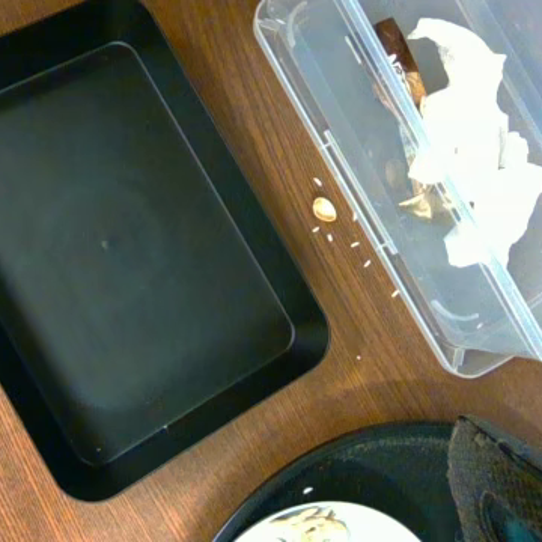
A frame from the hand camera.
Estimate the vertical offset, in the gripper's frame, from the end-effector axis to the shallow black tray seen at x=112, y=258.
down 6.5cm

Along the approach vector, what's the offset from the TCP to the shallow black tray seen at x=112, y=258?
22.9cm

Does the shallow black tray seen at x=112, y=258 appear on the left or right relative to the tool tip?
left

